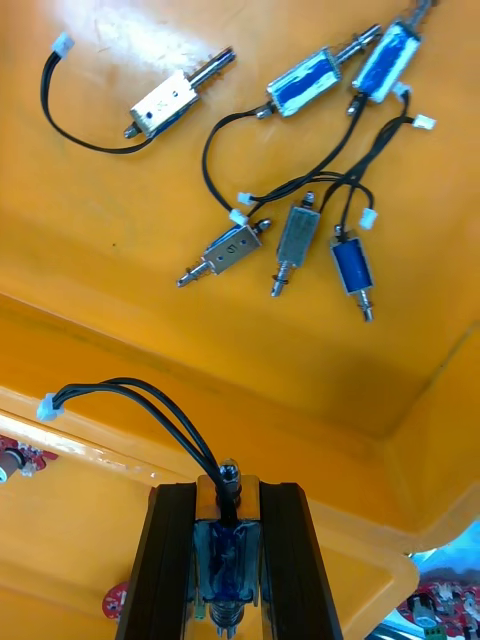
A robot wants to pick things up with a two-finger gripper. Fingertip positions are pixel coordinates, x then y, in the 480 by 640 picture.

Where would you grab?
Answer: [[273, 12], [338, 145]]

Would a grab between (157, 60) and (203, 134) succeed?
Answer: Yes

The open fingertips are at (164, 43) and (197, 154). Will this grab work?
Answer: Yes

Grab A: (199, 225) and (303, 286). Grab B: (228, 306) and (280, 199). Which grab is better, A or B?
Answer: A

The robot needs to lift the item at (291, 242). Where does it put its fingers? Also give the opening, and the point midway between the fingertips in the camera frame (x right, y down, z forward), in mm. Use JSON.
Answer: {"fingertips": [[190, 259], [340, 188]], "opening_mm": 87, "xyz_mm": [16, -44, 207]}

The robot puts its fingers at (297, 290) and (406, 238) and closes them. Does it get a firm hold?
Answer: Yes

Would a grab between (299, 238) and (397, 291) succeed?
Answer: No

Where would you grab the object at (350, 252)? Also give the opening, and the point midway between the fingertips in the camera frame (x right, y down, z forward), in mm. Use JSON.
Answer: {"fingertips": [[317, 268], [379, 250]], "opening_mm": 33, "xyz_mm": [63, -27, 211]}

